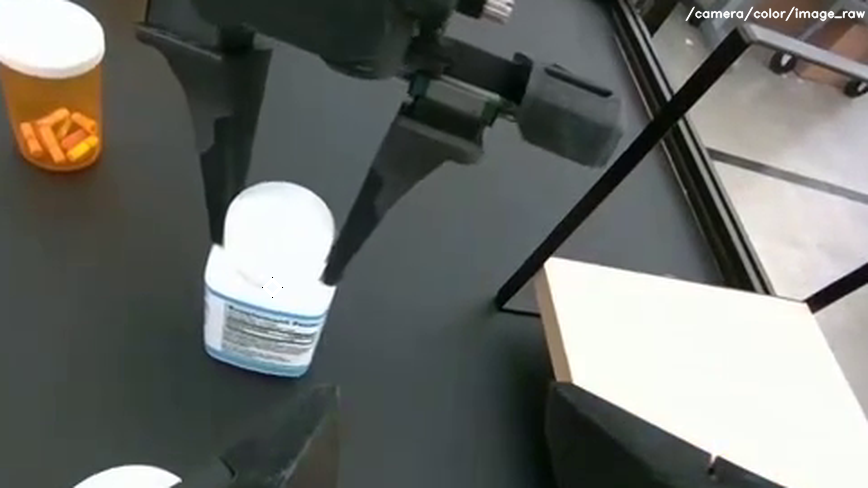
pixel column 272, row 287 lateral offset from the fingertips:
Left 5cm.
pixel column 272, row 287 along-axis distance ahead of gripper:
11cm.
